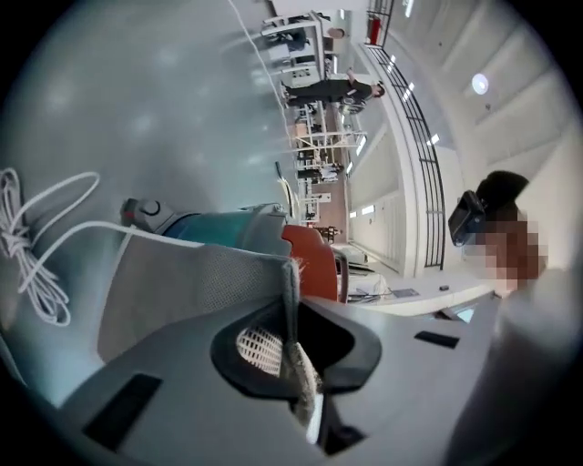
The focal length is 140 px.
range to the surface at (305, 113)	2.841 m
range to the surface at (201, 149)	0.406 m
range to the surface at (304, 244)	0.178 m
range to the surface at (363, 319)	0.058 m
range to the surface at (219, 323)	0.061 m
